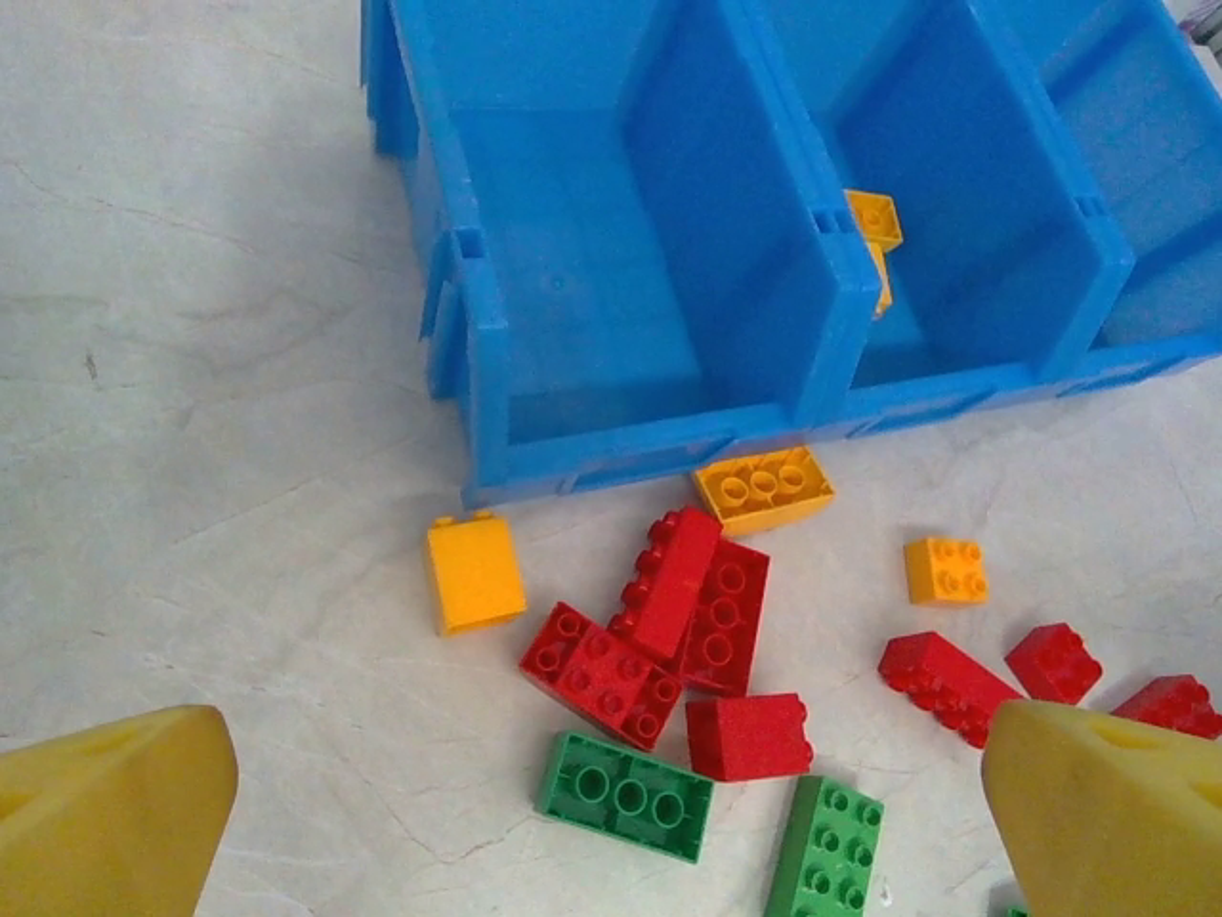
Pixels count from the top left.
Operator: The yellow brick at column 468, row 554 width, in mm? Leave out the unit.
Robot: 33
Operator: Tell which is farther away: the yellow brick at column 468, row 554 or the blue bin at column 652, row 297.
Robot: blue bin
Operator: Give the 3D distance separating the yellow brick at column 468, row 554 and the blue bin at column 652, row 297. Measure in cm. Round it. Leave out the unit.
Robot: 18
